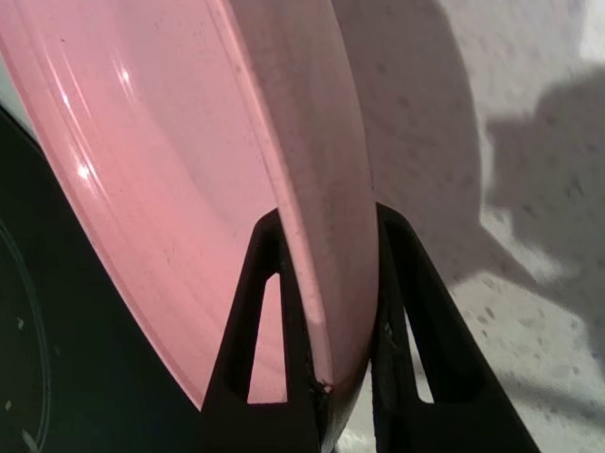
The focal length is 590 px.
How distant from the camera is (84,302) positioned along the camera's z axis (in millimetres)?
330

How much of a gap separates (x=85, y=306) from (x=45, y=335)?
0.059 metres

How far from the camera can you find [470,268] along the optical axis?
183mm

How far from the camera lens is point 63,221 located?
0.330 meters

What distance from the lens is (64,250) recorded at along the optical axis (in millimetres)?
335

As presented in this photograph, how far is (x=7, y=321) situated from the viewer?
1.313 feet

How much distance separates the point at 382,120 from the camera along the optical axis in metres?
0.192

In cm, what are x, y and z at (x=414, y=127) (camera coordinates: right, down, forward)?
(3.4, -3.1, 18.6)

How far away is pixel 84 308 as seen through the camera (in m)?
0.331

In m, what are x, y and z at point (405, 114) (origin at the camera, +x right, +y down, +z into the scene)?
(0.032, -0.035, 0.187)

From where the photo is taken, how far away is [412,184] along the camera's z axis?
190mm

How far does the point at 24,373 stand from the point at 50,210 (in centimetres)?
13.3

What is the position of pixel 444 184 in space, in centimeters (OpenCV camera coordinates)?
(4.3, -1.3, 18.3)

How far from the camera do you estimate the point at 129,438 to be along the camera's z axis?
323mm
